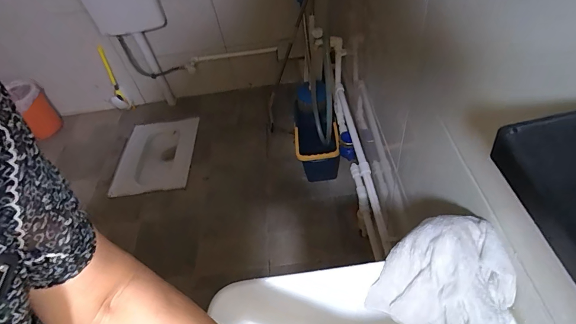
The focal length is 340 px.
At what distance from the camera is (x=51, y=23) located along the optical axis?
5.758 ft

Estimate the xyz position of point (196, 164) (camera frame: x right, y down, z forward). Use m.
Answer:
(-0.491, 0.016, 1.848)

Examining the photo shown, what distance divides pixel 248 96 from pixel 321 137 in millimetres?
545

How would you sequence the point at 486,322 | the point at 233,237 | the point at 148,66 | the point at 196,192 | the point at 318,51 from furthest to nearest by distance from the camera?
the point at 148,66, the point at 196,192, the point at 233,237, the point at 318,51, the point at 486,322

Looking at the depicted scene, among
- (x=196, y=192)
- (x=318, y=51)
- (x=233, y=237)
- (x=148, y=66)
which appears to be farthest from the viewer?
(x=148, y=66)

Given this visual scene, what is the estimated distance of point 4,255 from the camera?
0.680ft

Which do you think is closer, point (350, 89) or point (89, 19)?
point (350, 89)

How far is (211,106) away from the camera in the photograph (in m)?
1.973

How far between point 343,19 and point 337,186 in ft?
2.422

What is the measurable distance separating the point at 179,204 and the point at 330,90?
2.999 feet

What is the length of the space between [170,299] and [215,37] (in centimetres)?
174.5

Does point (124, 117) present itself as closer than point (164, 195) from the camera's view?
No

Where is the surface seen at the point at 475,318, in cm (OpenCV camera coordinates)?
(22.1, 18.5, 38.8)

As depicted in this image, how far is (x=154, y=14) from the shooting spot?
182.5 centimetres

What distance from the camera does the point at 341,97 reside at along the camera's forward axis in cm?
142.4

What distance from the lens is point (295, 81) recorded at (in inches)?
71.93

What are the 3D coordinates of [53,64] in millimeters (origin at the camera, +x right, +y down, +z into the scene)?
(-1197, -501, 1793)

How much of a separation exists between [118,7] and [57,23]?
0.320 meters

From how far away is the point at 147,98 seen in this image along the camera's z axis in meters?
1.955

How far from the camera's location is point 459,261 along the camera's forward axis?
39.8 cm

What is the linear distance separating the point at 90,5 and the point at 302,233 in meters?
1.541

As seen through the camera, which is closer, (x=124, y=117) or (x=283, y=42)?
(x=283, y=42)

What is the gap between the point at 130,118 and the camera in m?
1.912
